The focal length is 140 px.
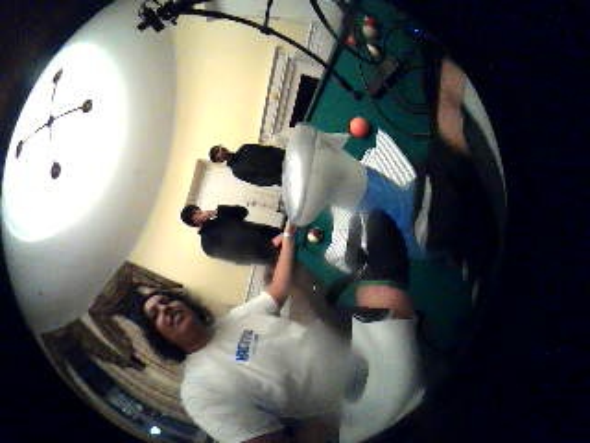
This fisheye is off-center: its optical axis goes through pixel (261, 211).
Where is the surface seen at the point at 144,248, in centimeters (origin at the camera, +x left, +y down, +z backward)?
(254.4, 79.6, -249.3)

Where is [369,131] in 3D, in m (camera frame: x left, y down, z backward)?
(-0.293, -0.217, -0.294)

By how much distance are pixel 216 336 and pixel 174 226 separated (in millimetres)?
2863

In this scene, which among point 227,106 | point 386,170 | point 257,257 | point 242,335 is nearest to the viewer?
point 386,170

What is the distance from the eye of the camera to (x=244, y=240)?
3.792ft

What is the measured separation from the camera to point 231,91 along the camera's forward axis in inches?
79.74

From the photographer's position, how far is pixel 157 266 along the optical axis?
7.700 feet

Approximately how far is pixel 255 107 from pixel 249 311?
284.8 centimetres

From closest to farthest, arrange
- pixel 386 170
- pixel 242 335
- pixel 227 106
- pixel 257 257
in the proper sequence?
1. pixel 386 170
2. pixel 242 335
3. pixel 257 257
4. pixel 227 106

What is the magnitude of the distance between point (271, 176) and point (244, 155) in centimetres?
33.2

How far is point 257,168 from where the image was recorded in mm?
1279

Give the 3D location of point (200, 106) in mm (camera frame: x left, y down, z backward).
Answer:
(1202, -2070, -2238)

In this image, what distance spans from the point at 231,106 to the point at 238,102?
6.26 inches

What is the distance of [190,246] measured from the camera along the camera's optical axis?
253.3 cm

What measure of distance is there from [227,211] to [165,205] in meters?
2.43

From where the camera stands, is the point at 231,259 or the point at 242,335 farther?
the point at 231,259

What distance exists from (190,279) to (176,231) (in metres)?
1.01

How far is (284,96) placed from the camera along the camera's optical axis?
186.8 cm

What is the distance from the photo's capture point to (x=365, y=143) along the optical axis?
31.4 centimetres

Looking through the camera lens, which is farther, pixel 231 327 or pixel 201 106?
pixel 201 106

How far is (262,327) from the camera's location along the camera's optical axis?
1.285 ft

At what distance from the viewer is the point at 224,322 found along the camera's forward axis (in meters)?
0.43

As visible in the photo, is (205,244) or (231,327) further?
(205,244)
